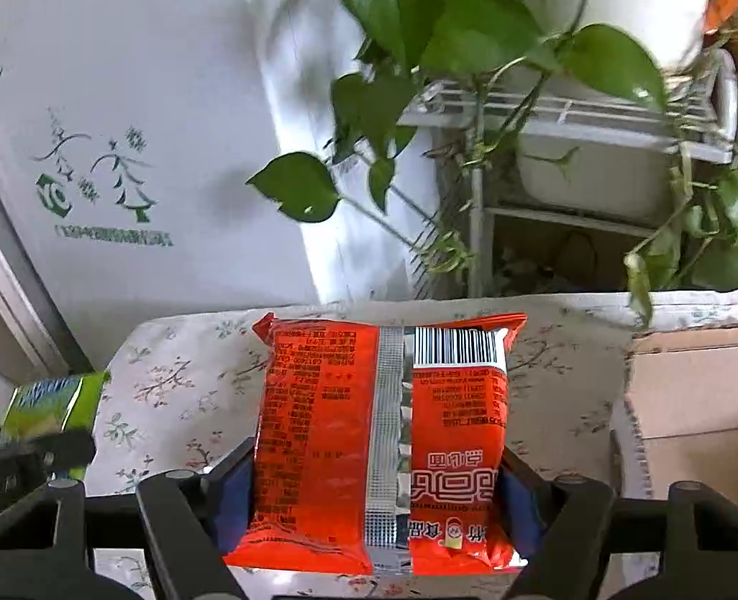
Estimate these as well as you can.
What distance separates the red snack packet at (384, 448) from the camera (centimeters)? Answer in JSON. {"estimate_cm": 12}
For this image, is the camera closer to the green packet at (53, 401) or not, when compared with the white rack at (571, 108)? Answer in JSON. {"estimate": true}
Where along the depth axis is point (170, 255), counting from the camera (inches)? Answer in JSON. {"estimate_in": 19}
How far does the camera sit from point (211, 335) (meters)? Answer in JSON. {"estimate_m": 0.45}
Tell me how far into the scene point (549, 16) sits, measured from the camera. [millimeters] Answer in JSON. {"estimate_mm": 262}
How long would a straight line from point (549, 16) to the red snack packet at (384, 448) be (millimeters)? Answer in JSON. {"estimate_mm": 262}
